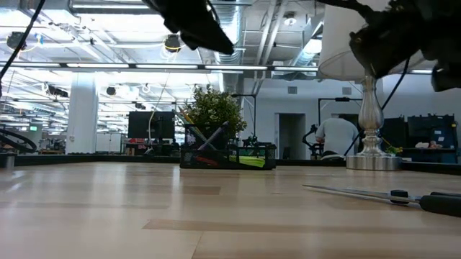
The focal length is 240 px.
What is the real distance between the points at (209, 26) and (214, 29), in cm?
0.6
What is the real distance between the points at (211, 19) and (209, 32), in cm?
1.6
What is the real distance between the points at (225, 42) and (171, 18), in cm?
7.0
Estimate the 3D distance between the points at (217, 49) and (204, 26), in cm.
4.6
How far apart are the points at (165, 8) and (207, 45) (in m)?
0.072
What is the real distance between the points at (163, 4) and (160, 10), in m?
0.050
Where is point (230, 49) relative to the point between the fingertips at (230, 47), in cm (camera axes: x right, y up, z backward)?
0.0, 0.3, -1.3
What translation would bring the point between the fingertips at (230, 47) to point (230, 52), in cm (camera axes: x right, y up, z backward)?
0.0, -0.1, -1.4
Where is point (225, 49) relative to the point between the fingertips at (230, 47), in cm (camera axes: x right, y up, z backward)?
-0.8, 0.3, -1.4
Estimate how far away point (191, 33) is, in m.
0.302
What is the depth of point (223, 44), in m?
0.305
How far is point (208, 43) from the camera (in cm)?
34.2
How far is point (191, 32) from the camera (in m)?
0.300
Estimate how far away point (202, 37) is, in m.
0.300
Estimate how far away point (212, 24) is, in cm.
29.8
